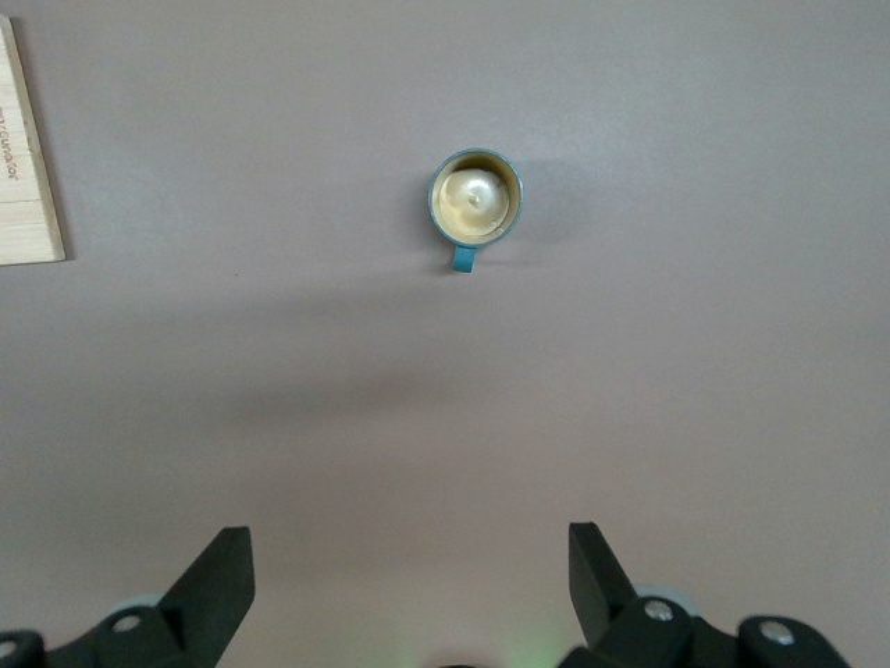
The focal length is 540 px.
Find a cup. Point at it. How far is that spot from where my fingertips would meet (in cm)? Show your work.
Where the fingertips would meet: at (413, 532), depth ≈ 16.4 cm
Cup: at (474, 187), depth ≈ 54.8 cm
Forward = object depth - fingertip depth = 54.8 - 16.4 = 38.4 cm
Right of the fingertips ≈ 3.8 cm
Down from the fingertips ≈ -21.2 cm
Total distance = √(forward² + right² + down²) = √(38.4² + 3.8² + (-21.2)²) = 44.0 cm
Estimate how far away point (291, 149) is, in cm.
55.0
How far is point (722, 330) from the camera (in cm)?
57.3
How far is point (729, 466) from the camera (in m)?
0.61
